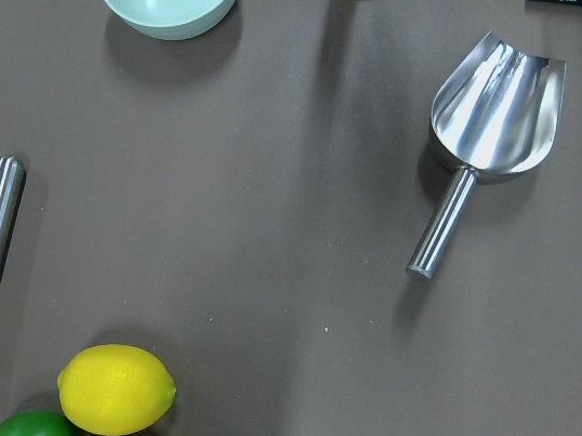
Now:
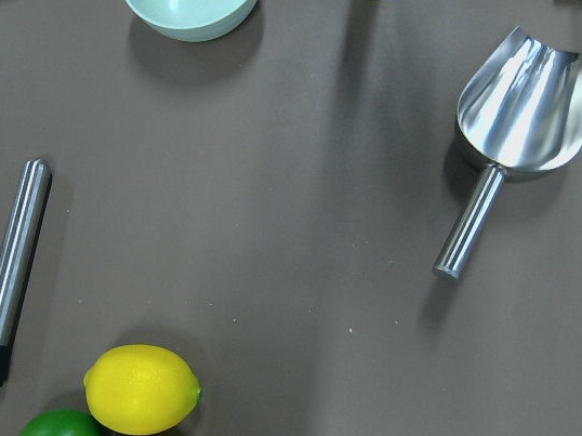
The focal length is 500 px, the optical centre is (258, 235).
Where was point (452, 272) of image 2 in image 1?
[425, 271]
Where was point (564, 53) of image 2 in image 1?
[534, 58]
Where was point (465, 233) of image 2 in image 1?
[438, 233]
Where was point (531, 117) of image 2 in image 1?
[503, 120]
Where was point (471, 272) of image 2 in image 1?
[443, 271]
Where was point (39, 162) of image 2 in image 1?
[12, 160]
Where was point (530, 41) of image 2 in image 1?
[502, 46]
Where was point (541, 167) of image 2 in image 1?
[512, 169]
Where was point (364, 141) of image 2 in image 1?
[340, 142]
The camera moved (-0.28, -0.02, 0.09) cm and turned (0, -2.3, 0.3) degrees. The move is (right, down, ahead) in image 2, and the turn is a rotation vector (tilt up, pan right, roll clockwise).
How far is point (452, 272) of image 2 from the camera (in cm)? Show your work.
Same point in image 1: (425, 271)
Lens distortion: small
Corrected for the turn = (425, 271) rotated by (0, 2.3, -0.3) degrees = (448, 271)
Shift in x = 448 - 452 = -4 px, too small to triangulate
Estimated depth ≈ 34.9 cm
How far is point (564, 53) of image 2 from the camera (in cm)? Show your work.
Same point in image 1: (534, 58)
Lens distortion: small
Corrected for the turn = (534, 58) rotated by (0, 2.3, -0.3) degrees = (560, 52)
Shift in x = 560 - 564 = -4 px, too small to triangulate
Estimated depth ≈ 42.3 cm
